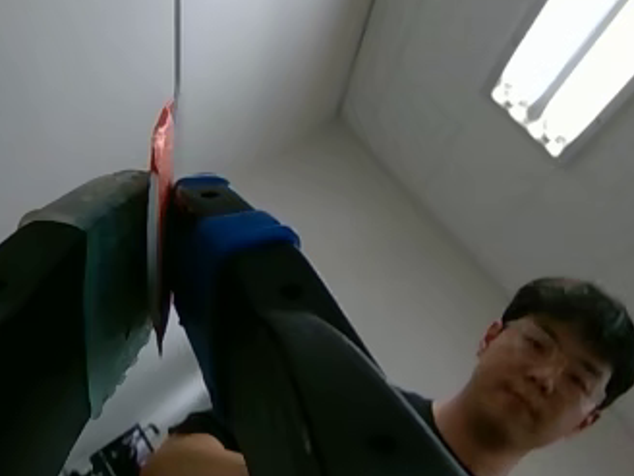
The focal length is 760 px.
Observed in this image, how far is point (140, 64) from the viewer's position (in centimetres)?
170.6

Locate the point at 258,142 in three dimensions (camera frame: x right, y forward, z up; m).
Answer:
(-0.201, 2.521, 0.322)

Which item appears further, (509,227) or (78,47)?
(509,227)

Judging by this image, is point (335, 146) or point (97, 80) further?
point (335, 146)

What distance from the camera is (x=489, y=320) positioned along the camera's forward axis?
274.7cm

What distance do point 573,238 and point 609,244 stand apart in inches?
4.65

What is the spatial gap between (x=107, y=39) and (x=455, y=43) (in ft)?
3.283

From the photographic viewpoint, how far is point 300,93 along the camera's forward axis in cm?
242.8

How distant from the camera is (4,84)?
4.725 ft

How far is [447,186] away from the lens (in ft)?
8.428

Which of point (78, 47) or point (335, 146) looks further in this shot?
point (335, 146)

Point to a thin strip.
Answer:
(178, 12)

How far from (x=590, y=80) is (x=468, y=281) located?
3.555 ft

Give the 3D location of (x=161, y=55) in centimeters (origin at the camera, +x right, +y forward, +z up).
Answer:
(-36.6, 173.3, 43.0)

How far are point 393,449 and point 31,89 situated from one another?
1.599m

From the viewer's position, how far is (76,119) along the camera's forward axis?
1703 millimetres

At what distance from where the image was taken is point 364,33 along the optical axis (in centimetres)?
238.1

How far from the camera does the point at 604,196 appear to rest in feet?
6.714
